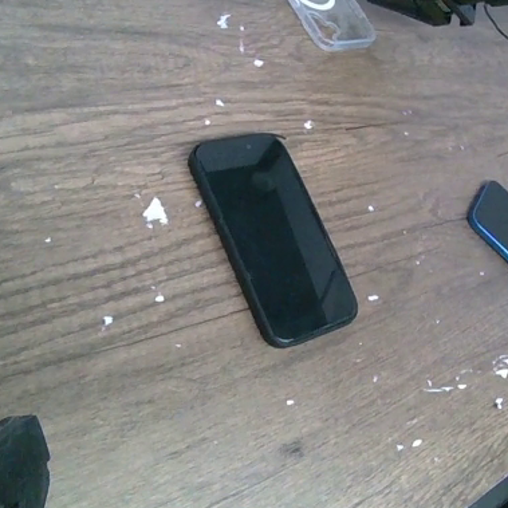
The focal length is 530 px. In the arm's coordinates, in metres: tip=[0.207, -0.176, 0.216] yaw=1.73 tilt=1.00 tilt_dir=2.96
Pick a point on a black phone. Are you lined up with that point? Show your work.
Black phone: at (274, 240)
Going straight down, the gripper lands at: (103, 498)
Gap right in the picture ~ 0.088 m
Gap up in the picture ~ 0.161 m
Picture right, in the arm's axes = (cos(yaw), sin(yaw)) = (cos(1.73), sin(1.73)) = (-0.159, 0.987)
Picture up, in the arm's axes = (-sin(yaw), cos(yaw)) = (-0.987, -0.159)
Move = gap right * picture right + gap up * picture up = 0.088 * (-0.159, 0.987) + 0.161 * (-0.987, -0.159) = (-0.173, 0.061) m
New position = tip + move = (0.207, -0.176) + (-0.173, 0.061) = (0.034, -0.115) m
Distance to move = sqrt((-0.173)**2 + 0.061**2) = 0.183 m
Lined up (within 0.02 m)? 0.183 >= 0.02, so no
